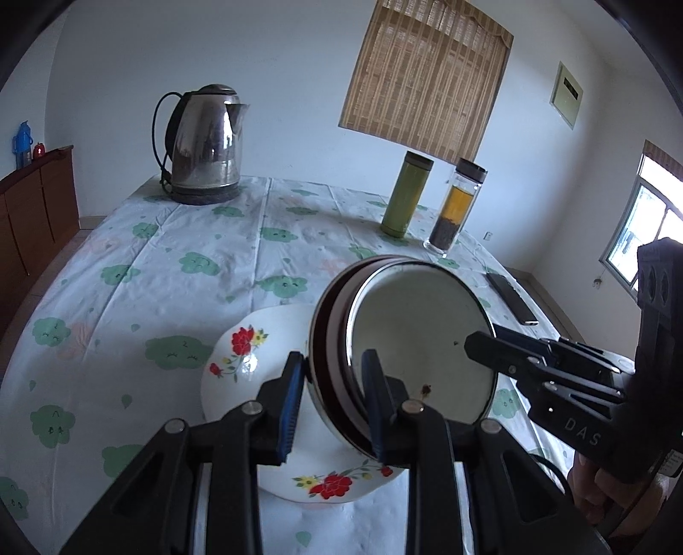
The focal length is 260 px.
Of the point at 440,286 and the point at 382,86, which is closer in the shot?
the point at 440,286

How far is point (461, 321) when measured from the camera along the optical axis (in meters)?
0.161

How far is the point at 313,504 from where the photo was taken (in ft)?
0.484

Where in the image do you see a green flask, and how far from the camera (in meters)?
(406, 194), 0.497 meters

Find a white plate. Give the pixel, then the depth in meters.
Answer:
(239, 367), 0.193 meters

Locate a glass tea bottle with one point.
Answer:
(455, 205)

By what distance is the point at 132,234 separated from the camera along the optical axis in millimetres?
332

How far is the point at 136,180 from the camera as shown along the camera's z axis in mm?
1397

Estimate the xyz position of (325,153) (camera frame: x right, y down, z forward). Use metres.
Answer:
(-0.057, -0.947, 1.610)

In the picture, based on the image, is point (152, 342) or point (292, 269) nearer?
point (152, 342)

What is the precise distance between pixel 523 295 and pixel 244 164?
1.727 meters

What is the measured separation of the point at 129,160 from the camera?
1.281 m

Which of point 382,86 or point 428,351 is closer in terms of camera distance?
point 428,351

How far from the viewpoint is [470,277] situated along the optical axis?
19.80 inches

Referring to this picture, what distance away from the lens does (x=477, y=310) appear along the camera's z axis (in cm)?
15.5

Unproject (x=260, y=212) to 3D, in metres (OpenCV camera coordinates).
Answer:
(-0.142, -0.155, 0.478)

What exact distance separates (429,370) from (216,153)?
1.692ft

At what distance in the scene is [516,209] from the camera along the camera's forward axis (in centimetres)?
212.7

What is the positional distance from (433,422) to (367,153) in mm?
1894

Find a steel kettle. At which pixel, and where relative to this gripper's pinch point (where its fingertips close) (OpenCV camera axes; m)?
(205, 145), offset (-0.251, -0.321, 0.278)

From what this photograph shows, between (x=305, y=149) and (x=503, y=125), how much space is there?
67.54 inches
